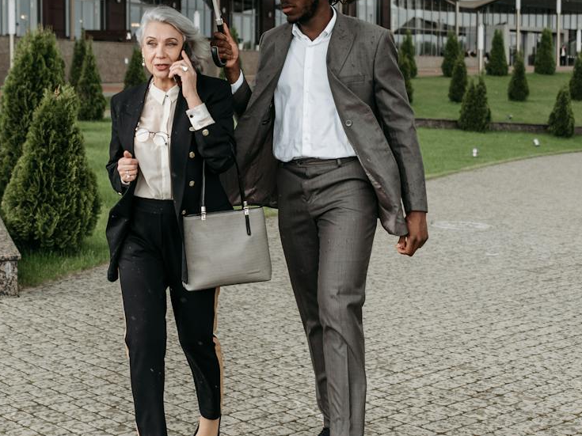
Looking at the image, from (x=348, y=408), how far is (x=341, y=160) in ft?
3.03

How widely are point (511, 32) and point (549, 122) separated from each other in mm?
39609

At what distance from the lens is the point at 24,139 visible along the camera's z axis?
10.2 meters

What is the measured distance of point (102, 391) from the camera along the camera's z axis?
522cm

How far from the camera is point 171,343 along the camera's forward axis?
6346 mm

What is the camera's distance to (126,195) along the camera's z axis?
3.91 metres

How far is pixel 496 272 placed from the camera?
362 inches

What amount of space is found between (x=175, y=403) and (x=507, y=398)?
165 centimetres

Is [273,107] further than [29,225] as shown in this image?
No

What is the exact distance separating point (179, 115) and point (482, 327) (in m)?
3.71

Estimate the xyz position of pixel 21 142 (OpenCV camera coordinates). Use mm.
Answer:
(-2722, -765, 10275)

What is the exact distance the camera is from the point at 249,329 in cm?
674

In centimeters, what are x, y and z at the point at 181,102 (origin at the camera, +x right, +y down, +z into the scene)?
(-42, -44, 391)

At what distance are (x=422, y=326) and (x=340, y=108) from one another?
3.33m

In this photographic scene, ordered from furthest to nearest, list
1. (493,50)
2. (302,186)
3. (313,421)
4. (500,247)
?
(493,50), (500,247), (313,421), (302,186)

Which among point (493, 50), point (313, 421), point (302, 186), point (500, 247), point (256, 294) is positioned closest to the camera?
point (302, 186)

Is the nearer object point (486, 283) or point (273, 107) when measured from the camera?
point (273, 107)

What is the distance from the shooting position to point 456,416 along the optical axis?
503 cm

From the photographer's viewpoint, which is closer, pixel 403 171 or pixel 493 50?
pixel 403 171

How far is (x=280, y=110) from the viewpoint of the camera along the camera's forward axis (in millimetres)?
4055

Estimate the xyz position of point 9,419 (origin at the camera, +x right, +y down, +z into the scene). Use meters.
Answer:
(-1.29, 0.92, 4.70)

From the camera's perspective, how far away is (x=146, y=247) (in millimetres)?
3921

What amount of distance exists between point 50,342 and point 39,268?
224cm
